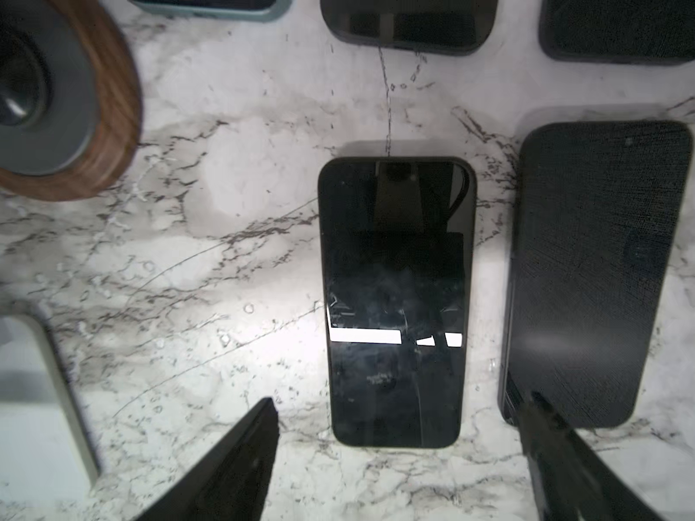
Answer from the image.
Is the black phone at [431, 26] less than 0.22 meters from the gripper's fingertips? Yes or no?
yes
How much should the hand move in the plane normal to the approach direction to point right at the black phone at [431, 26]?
0.019 meters right, 0.110 meters up
